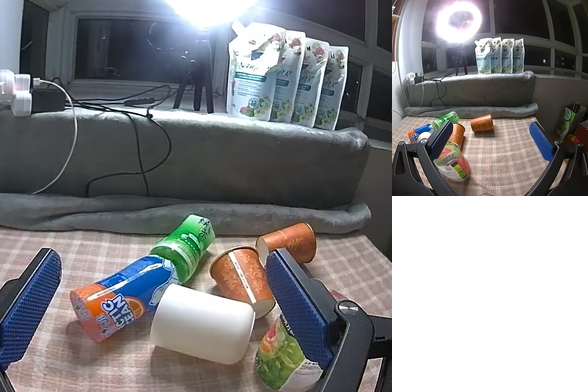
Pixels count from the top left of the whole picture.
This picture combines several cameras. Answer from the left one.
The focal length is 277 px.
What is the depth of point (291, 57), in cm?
54.2
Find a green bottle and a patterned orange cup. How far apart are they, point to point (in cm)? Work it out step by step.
Green bottle: pixel (185, 248), depth ≈ 35.2 cm
Patterned orange cup: pixel (242, 276), depth ≈ 31.2 cm
Difference in the image plane ≈ 7.3 cm
Depth difference = 35.2 - 31.2 = 4.0 cm
Straight-line distance = √(difference in the image plane² + depth difference²) = √(7.3² + 4.0²) = 8.3 cm
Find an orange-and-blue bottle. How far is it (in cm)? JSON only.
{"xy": [115, 297], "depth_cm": 26.4}
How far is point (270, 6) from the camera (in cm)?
105.3
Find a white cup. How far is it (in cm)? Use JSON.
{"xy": [199, 325], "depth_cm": 23.3}
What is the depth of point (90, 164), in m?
0.472
